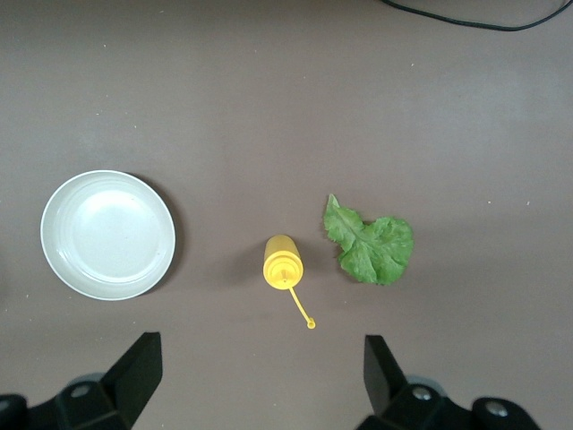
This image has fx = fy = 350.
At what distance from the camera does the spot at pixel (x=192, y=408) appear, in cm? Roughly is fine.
58 cm
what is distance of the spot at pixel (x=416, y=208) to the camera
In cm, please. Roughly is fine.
55 cm
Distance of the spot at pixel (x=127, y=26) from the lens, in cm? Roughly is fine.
51 cm
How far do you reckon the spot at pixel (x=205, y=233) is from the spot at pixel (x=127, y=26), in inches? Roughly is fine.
13 in
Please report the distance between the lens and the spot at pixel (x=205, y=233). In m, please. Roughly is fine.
0.55 m
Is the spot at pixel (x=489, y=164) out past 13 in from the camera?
Yes
